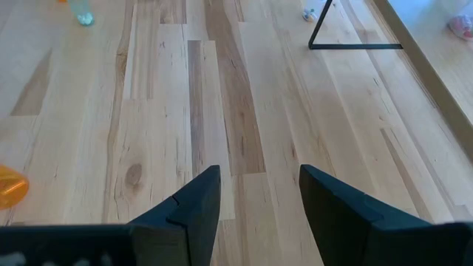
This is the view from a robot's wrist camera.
For alignment with the orange bottle at (13, 181), is a left correction of the hand required? Return a boolean. -> True
Which direction along the image's vertical axis must the gripper shift to point at the orange bottle at (13, 181)? -> Down.
Approach-axis distance from fingertips to the orange bottle at (13, 181), please. Answer in centimeters. -> 10.9 centimetres.
